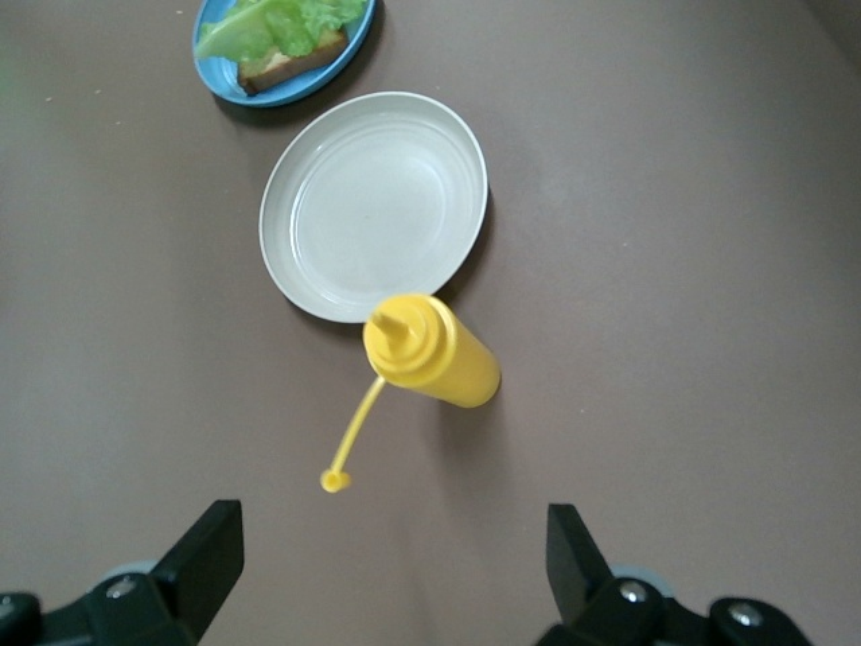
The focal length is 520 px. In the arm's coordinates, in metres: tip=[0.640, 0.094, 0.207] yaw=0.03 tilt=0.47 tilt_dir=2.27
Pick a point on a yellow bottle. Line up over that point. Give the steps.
Yellow bottle: pixel (420, 349)
Spot straight below the gripper: (507, 481)
Gap right in the image ≈ -0.013 m
Gap up in the image ≈ 0.066 m
Image right, in the arm's axes = (cos(yaw), sin(yaw)) = (cos(0.03), sin(0.03)) = (1.000, 0.030)
Image up, in the arm's axes = (-sin(yaw), cos(yaw)) = (-0.030, 1.000)
Move = gap right · image right + gap up · image up = -0.013 · (1.000, 0.030) + 0.066 · (-0.030, 1.000) = (-0.015, 0.066) m
Target = tip + move = (0.640, 0.094) + (-0.015, 0.066) = (0.625, 0.160) m
Distance to move = √((-0.015)² + 0.066²) = 0.068 m
Lined up before moving (within 0.02 m)? 0.068 ≥ 0.02, so no
